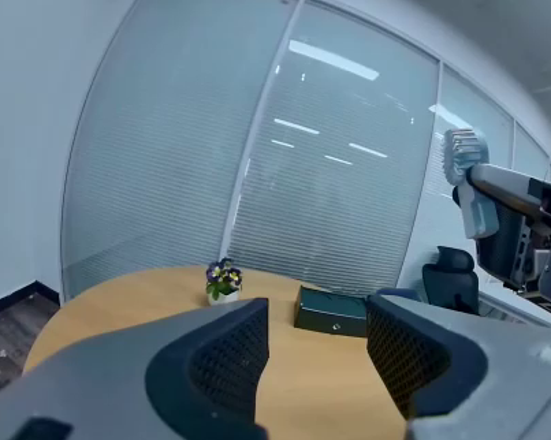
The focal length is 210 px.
how far away is the spot at x=462, y=235 from the camera in this shot
In centimeters, please.
121.4
checking depth order, the spot at x=302, y=283 or the spot at x=263, y=231 nearer the camera?
spot at x=302, y=283
What's the depth of the spot at x=246, y=161 in this frame (centimeters)?
111.0
Distance, the spot at x=302, y=283 to the spot at x=473, y=110 (centimeters)?
193.1
Can you estimate how far the spot at x=462, y=235 is from the spot at x=476, y=30 (centimeters)?
216.6
Where along the depth axis is the spot at x=476, y=30, counting from the camera (centimeters)?
90.6
Now find how far the spot at x=213, y=207 is from the spot at x=246, y=161. In centimeters, please.
30.5
